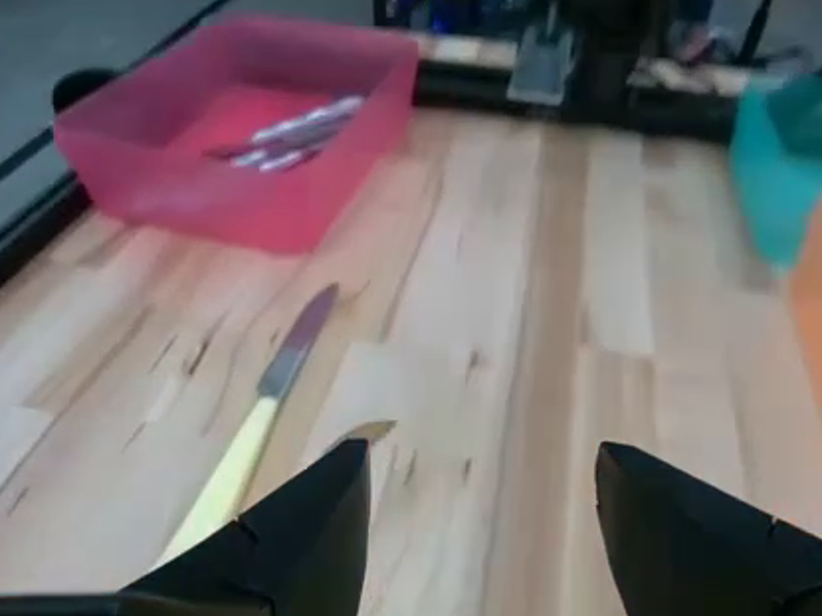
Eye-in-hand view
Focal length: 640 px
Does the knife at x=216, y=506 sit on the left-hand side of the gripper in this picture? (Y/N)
Y
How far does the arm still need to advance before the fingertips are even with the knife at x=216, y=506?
Estimated 159 millimeters.
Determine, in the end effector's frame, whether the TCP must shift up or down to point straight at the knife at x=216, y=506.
It's down.
